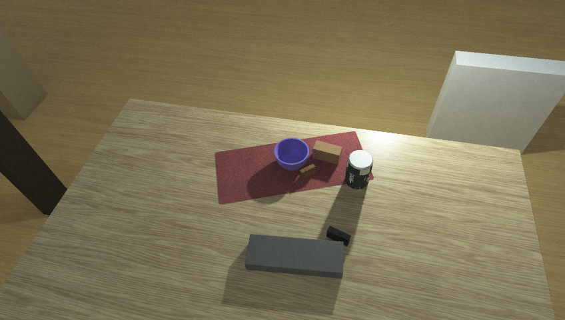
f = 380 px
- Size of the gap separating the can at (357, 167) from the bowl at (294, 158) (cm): 12.5
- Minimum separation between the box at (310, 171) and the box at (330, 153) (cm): 4.7
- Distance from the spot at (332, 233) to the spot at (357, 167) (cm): 20.3
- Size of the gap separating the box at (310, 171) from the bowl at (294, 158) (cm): 1.0
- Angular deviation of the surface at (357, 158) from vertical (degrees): 90
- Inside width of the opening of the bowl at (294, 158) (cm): 10.2
